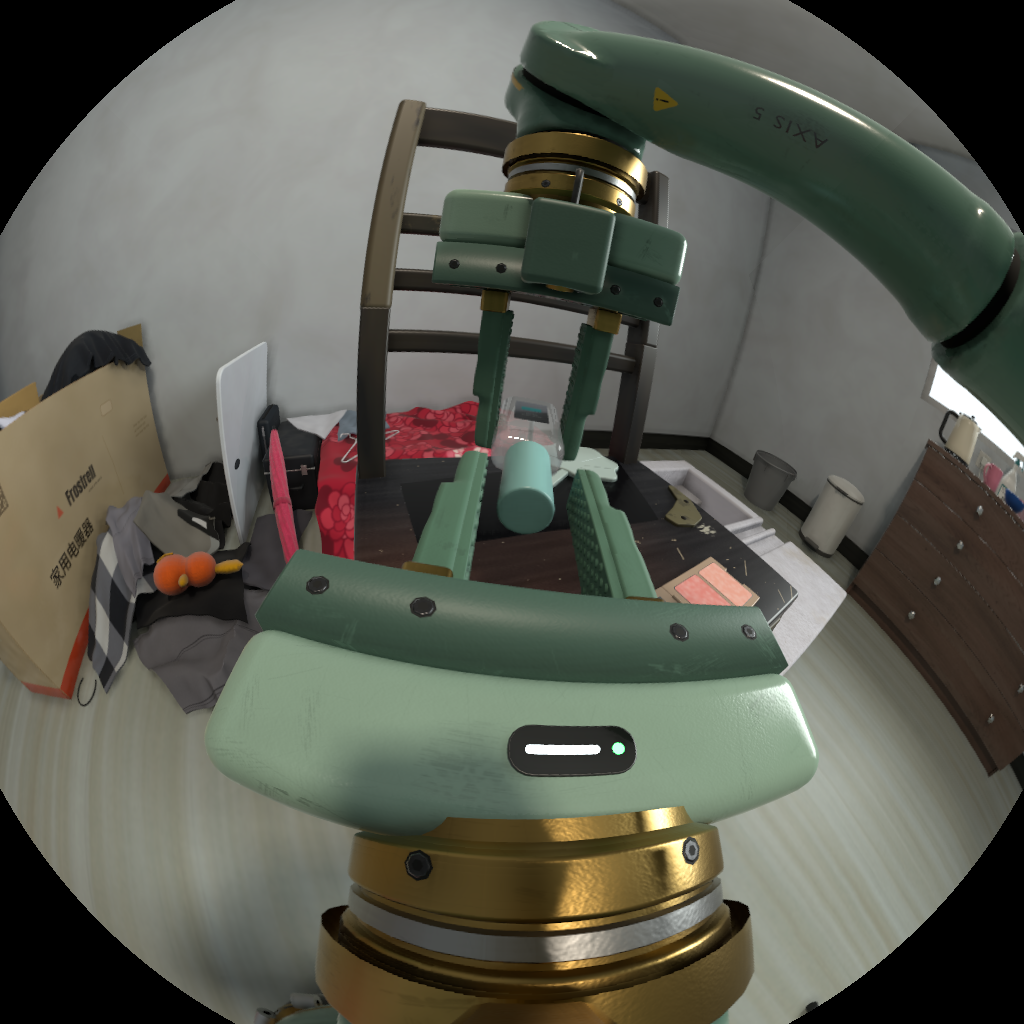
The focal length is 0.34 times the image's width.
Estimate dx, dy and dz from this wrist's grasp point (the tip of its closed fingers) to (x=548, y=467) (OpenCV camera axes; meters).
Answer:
(0.008, -0.005, -0.005)

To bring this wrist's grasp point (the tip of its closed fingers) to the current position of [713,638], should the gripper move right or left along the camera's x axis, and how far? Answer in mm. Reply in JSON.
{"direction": "right", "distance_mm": 35}

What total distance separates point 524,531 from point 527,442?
4.4cm

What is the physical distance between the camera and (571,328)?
4.546 ft

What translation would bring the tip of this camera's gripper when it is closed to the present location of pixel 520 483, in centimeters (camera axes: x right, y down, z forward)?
(-0.4, 0.4, -2.6)

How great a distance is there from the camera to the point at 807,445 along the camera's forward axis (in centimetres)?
152.7

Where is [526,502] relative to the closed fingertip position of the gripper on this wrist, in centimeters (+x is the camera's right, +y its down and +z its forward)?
(-0.2, 1.0, -2.5)

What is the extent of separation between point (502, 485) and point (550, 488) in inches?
0.73

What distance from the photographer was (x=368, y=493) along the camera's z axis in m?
0.34

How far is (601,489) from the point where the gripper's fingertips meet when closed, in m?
0.03

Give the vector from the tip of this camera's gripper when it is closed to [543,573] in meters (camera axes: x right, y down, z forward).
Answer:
(0.019, 0.065, 0.135)

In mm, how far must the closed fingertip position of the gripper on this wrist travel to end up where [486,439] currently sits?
47

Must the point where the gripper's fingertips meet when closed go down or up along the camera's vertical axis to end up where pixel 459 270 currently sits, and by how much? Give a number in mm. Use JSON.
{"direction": "up", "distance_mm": 91}

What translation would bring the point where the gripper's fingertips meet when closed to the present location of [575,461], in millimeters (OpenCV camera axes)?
(79, -55, 318)

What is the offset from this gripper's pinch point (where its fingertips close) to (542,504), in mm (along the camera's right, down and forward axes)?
(4, 11, -24)

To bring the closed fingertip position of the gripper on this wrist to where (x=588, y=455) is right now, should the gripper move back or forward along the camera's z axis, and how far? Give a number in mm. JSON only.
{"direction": "forward", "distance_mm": 344}

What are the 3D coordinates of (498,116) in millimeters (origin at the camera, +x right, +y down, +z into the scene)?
(-51, -1481, 702)

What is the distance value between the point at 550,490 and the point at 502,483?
19 millimetres

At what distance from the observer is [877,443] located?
1.10m

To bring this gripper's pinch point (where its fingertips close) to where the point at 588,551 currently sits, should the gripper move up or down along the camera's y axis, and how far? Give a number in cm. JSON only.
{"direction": "down", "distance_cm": 2.7}
